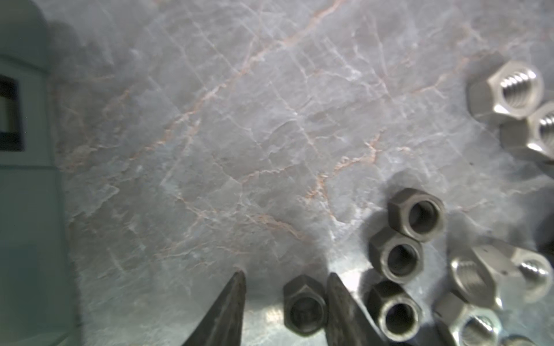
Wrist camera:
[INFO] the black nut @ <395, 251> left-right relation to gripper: right
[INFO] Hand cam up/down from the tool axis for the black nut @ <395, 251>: up
